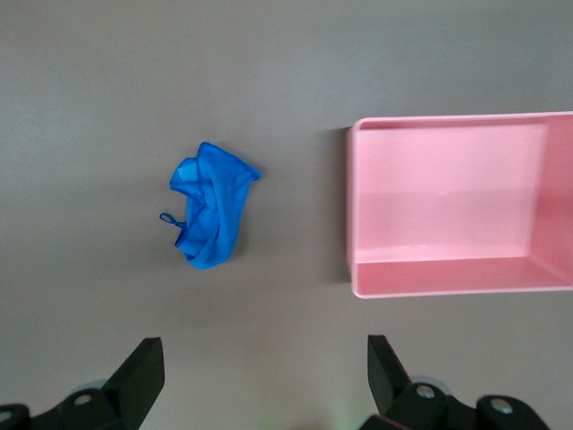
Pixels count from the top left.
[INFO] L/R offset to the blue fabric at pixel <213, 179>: 10 centimeters left
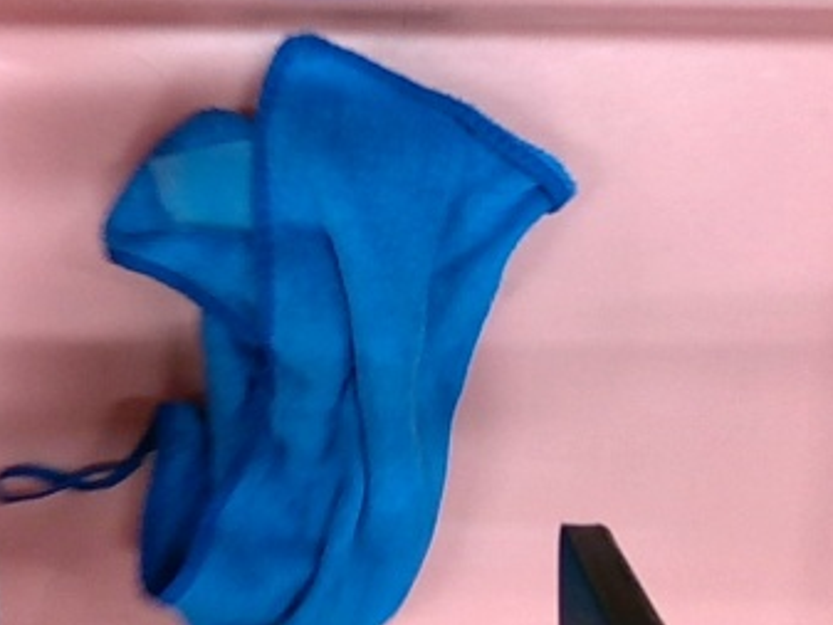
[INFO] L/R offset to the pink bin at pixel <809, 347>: 16 centimeters right
